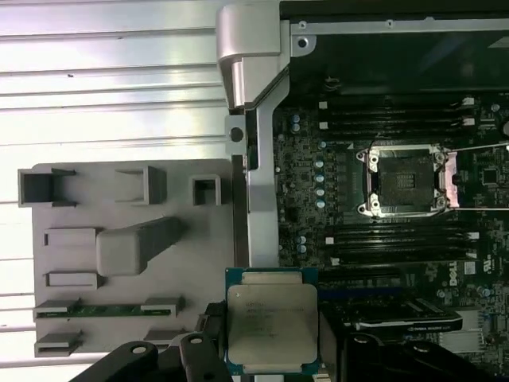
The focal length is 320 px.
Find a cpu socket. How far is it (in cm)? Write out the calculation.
Position in the image: (406, 186)
Edges: (365, 181), (445, 180)
Size in pixels = √((445 - 365)² + (181 - 180)²) = 80 px
Actual size ≈ 8.2 cm
Depth = focal length · actual size / size in pixels = 320 · 8.2 / 80 = 32.8 cm
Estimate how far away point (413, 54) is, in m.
0.22
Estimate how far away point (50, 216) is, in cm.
33.8
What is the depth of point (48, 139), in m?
0.34
